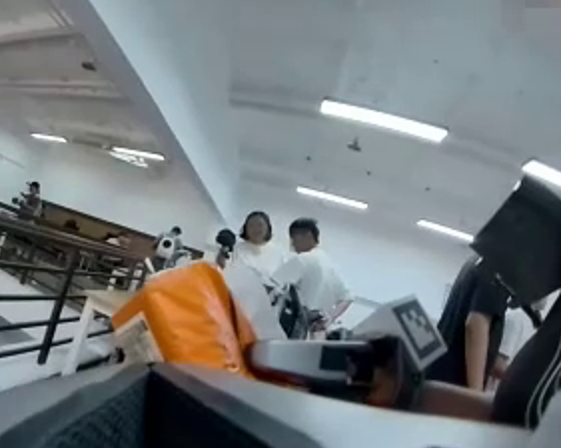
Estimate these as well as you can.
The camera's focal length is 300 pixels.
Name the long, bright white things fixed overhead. Ceiling lights
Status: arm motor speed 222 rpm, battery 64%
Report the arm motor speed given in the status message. 222 rpm
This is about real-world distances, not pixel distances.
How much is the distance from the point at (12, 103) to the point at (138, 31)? ~483 centimetres
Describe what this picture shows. A tilted, low view of a large white room with ceiling lights, several people, a dark railing on the left, and a shiny orange item among other objects in the foreground.
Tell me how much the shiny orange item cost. I can't tell its price from a photo.
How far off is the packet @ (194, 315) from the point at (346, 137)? ~407 centimetres
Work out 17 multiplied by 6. 102
